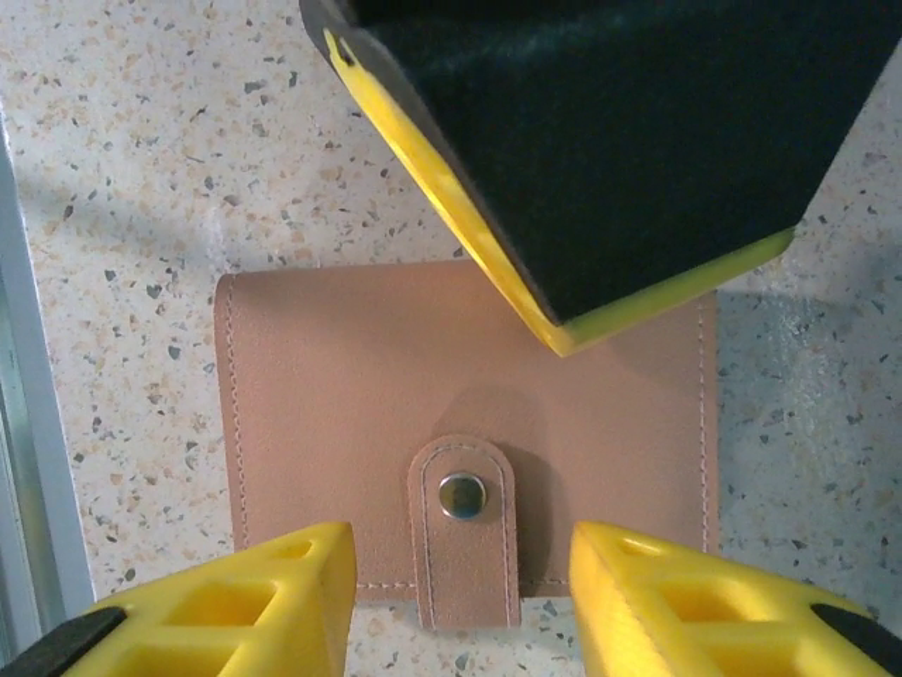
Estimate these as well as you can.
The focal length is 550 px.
Query: If the gripper moved a little to the right in this view, would it get closer to the rail located at (20,423)?
Result: no
Query: For the rail located at (20,423) to be kept by the crop, which half of the frame should be trimmed off, right or left?
Result: right
